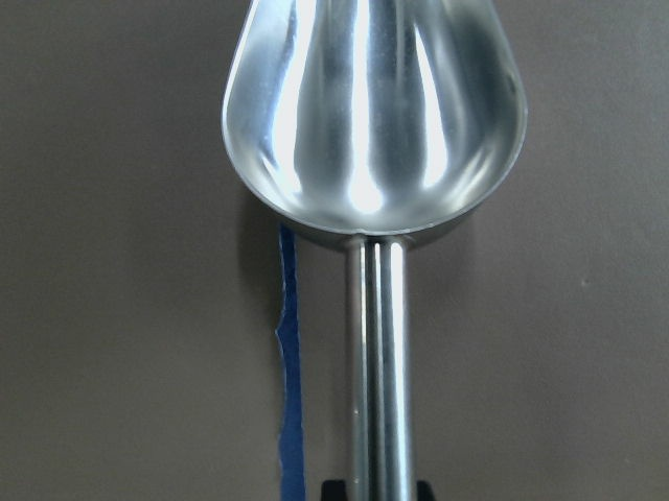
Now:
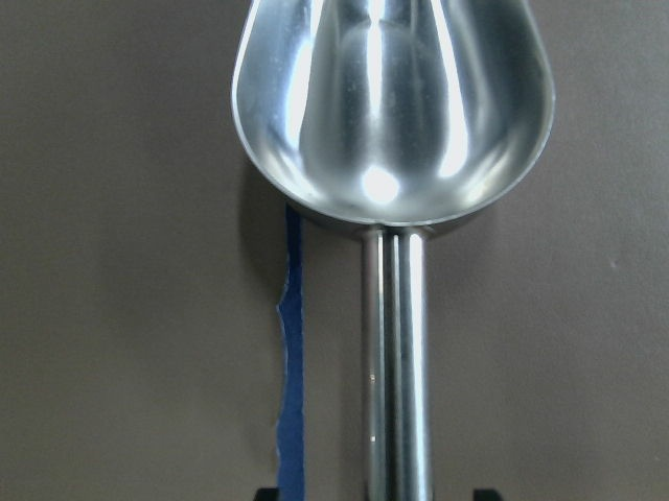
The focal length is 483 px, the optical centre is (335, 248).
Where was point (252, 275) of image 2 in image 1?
[252, 302]
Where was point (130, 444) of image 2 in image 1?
[146, 458]
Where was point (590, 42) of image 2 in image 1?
[558, 75]
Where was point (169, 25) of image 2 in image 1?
[169, 73]
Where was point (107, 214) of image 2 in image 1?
[118, 250]
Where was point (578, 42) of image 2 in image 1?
[548, 75]
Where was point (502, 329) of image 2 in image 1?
[482, 345]
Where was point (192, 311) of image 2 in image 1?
[199, 337]
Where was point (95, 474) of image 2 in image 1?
[116, 486]
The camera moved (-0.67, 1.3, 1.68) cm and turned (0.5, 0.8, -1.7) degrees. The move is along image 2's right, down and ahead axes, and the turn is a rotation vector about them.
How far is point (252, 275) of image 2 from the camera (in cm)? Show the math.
Match in image 1: (252, 302)
Lens distortion: small
Corrected for the turn = (252, 302) rotated by (-0.5, -0.8, 1.7) degrees = (243, 304)
Disparity in y = 304 - 275 = 29 px
Pixels from centre = 304 - 248 = 56 px
Depth = (focal length * move down - pixels from centre * move ahead) / disparity = (483 * 1.3 - 56 * 1.68) / 29 = (627.9 - 94.08) / 29 = 533.82 / 29 = 18.4 cm
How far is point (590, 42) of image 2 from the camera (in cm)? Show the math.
Match in image 1: (558, 75)
Lens distortion: small
Corrected for the turn = (558, 75) rotated by (-0.5, -0.8, 1.7) degrees = (554, 87)
Disparity in y = 87 - 42 = 45 px
Pixels from centre = 87 - 248 = -161 px
Depth = (focal length * move down - pixels from centre * move ahead) / disparity = (483 * 1.3 - (-161) * 1.68) / 45 = (627.9 - (-270.48)) / 45 = 898.38 / 45 = 20.0 cm
